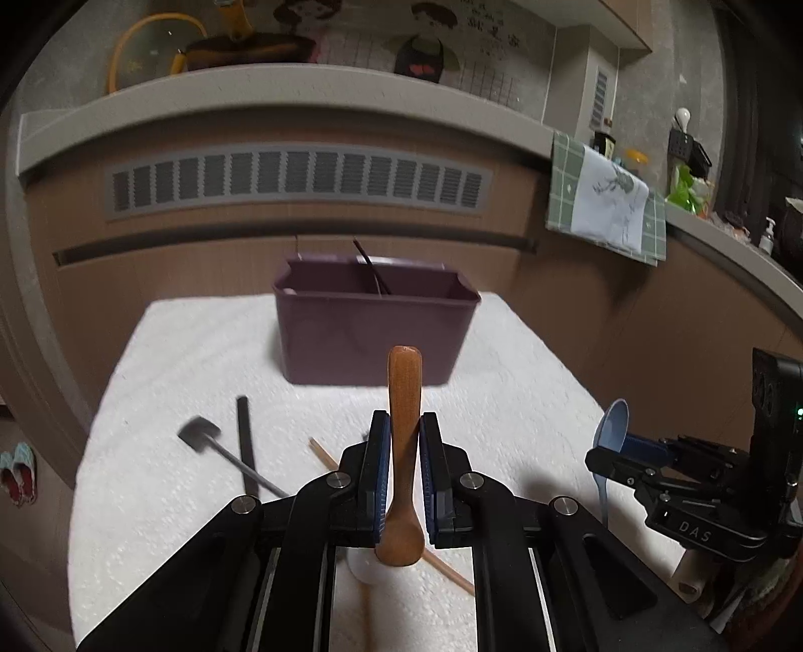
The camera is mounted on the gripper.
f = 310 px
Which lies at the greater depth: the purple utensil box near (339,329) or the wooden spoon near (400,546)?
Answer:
purple utensil box
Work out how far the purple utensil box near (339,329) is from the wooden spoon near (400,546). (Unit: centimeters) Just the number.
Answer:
19.7
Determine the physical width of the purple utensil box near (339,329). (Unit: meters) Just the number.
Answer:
0.174
